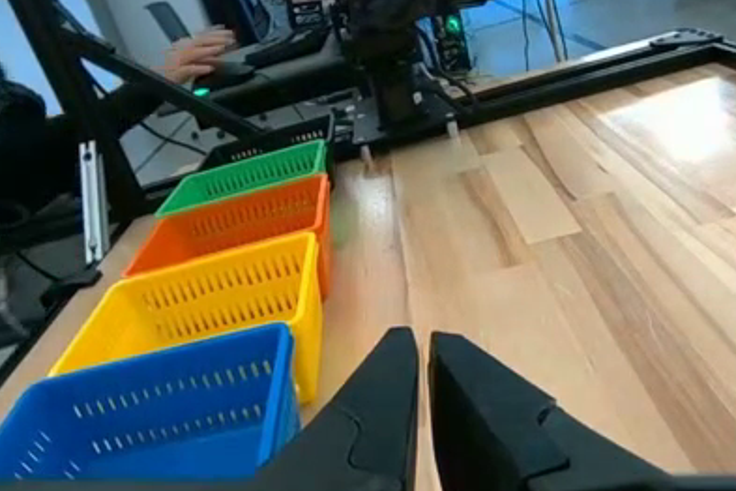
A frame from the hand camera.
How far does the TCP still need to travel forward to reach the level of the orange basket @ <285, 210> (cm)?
Around 40.7 cm forward.
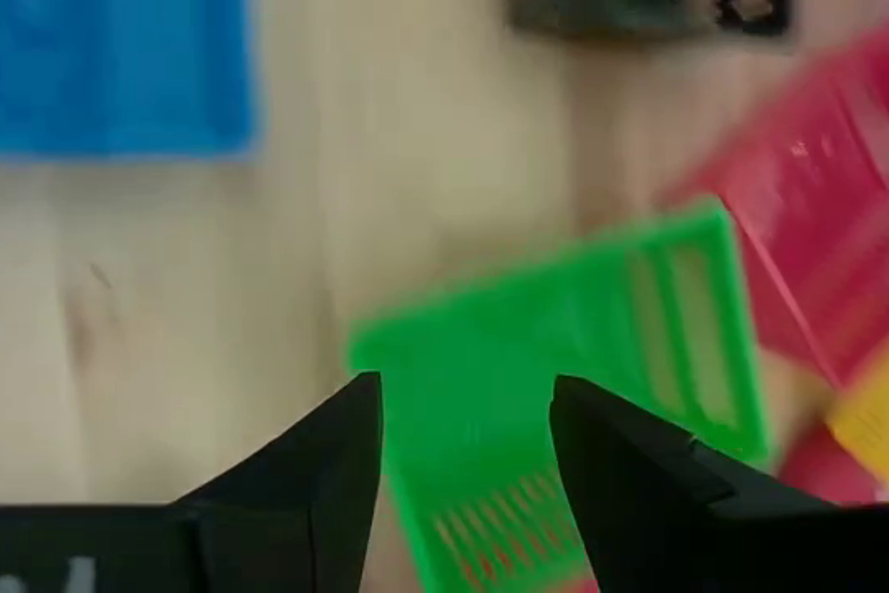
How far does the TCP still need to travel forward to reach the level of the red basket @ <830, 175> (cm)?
Around 18.6 cm forward.
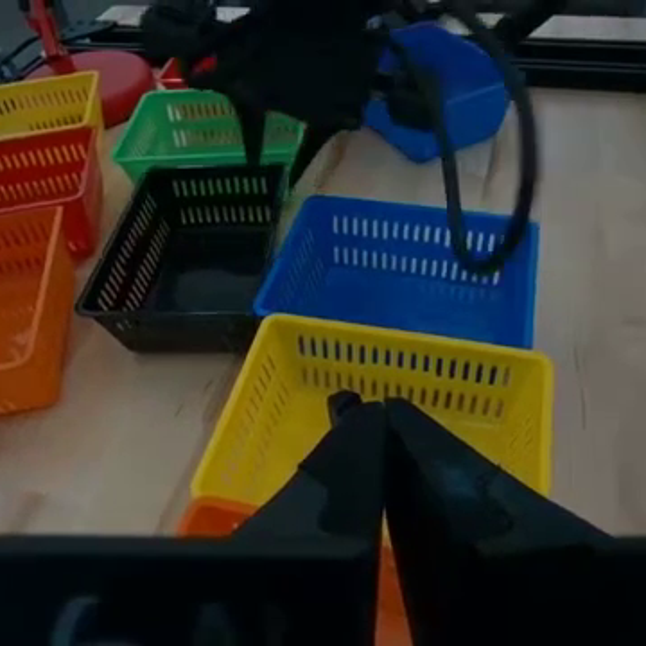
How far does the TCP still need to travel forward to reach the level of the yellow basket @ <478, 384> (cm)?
Around 19.0 cm forward.
